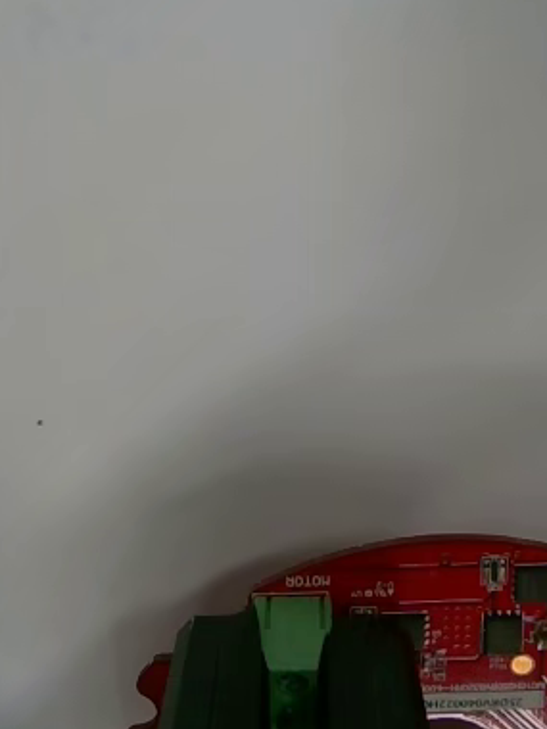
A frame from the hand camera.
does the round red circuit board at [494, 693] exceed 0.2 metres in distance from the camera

No.

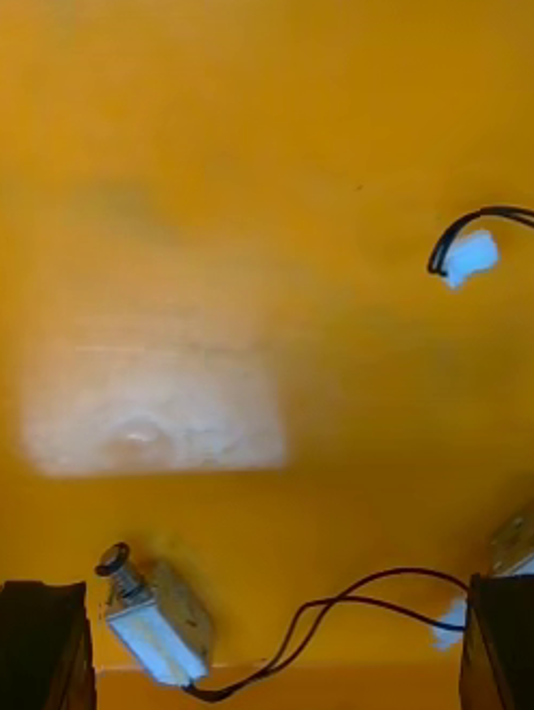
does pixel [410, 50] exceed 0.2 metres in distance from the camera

No.

